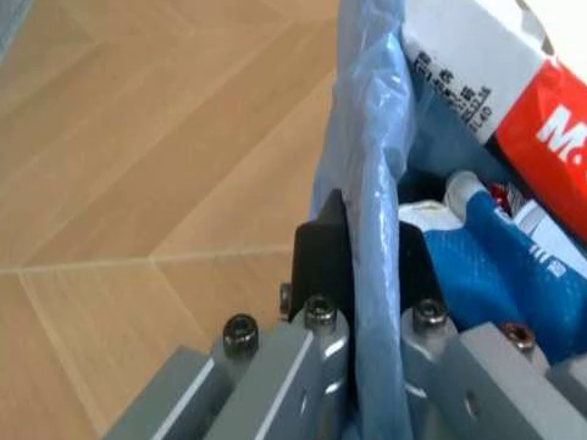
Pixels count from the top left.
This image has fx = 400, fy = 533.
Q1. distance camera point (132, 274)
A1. About 57.7 cm from the camera.

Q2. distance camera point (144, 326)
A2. About 54.0 cm from the camera.

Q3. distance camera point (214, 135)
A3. About 67.9 cm from the camera.

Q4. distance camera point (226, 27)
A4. About 81.2 cm from the camera.

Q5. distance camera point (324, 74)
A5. About 71.8 cm from the camera.

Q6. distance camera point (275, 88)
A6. About 71.6 cm from the camera.

